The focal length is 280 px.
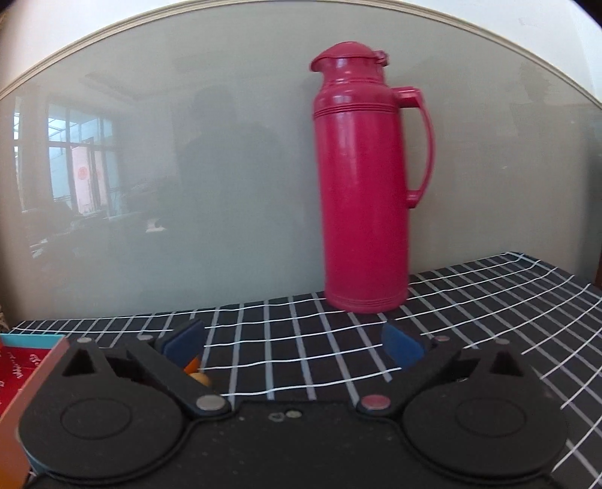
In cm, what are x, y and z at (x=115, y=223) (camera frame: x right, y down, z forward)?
(-31.7, -5.8, 42.2)

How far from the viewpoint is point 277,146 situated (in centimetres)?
42.7

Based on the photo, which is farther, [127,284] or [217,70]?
[127,284]

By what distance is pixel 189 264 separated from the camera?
458mm

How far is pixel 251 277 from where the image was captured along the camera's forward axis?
1.565 feet

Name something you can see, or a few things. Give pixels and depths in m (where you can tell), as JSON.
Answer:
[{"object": "tall red thermos jug", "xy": [363, 180], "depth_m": 0.344}, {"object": "cloth", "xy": [470, 308], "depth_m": 0.344}, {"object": "pale fruit", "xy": [201, 377]}]

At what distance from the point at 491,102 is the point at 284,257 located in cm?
57.5

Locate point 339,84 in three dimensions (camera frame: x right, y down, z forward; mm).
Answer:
(60, -229, 320)

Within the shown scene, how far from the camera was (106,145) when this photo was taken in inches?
15.08

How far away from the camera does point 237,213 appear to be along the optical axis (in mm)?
447

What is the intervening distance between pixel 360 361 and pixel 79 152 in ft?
1.853

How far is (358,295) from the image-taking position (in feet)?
1.259

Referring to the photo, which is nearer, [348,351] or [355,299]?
[348,351]

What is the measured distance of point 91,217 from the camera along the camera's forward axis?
41.1 centimetres

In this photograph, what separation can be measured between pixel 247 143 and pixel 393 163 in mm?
229

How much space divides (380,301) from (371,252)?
72 millimetres

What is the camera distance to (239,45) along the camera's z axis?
0.368m

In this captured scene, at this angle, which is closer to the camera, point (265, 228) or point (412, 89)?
point (412, 89)
